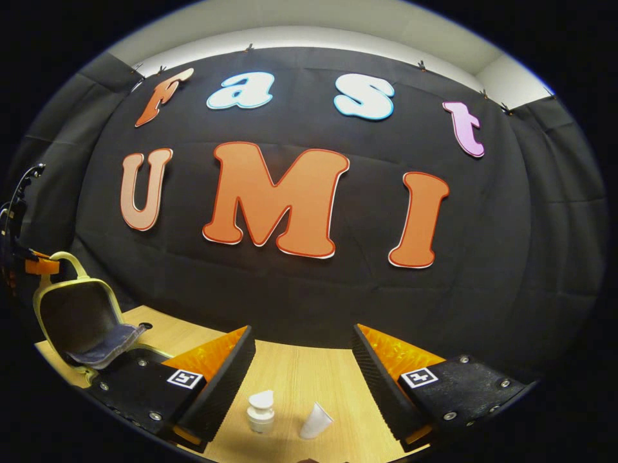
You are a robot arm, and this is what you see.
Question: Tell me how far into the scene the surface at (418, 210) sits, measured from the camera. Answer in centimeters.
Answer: about 47.8 cm

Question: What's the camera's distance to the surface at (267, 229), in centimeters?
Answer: about 48.0 cm

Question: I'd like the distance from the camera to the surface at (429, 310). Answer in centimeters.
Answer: about 51.6 cm

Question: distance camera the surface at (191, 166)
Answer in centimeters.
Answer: about 47.3 cm

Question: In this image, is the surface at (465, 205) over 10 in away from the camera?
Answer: yes

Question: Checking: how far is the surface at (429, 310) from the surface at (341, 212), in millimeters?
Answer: about 444 mm

